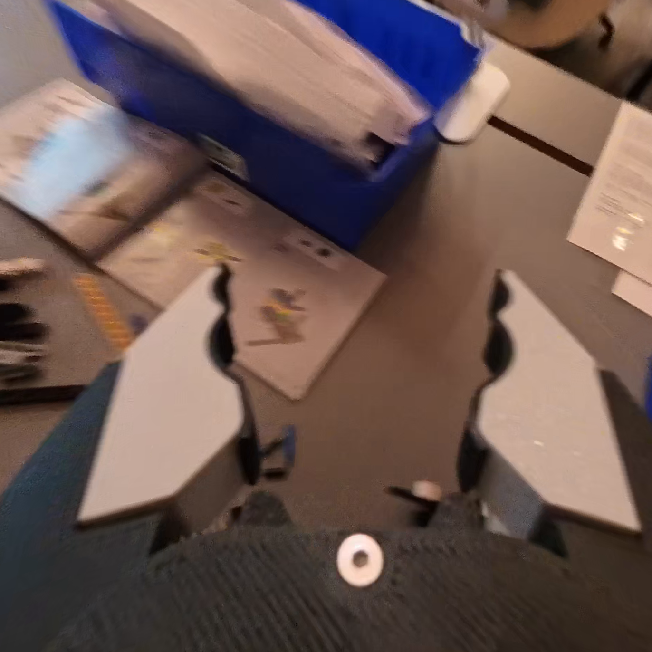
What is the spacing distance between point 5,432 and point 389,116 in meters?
0.311

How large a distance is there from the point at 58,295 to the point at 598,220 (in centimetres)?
48.3

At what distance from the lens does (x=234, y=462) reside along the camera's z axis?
0.074 metres

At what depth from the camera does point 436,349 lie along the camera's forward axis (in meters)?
0.297

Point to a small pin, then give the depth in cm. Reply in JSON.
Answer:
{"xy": [420, 491], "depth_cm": 23.7}

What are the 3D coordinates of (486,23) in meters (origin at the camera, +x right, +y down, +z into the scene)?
(0.127, -0.241, 0.271)

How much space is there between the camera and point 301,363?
284 mm

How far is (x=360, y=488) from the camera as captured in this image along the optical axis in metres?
0.257

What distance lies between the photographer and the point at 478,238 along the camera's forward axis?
34.3 centimetres

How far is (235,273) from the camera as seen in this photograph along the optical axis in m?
0.311

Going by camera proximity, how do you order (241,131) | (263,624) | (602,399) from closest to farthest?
(263,624), (602,399), (241,131)

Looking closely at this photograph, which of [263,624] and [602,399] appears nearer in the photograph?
[263,624]

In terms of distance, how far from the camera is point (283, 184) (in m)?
0.297

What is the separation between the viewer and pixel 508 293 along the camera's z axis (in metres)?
0.109

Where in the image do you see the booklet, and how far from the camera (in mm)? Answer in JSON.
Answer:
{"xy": [301, 283], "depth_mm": 310}

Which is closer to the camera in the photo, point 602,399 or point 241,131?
point 602,399

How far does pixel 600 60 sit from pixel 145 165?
94.18 inches

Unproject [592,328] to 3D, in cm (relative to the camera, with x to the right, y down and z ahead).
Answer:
(23.3, 0.0, 31.1)

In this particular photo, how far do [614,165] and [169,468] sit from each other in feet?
1.725
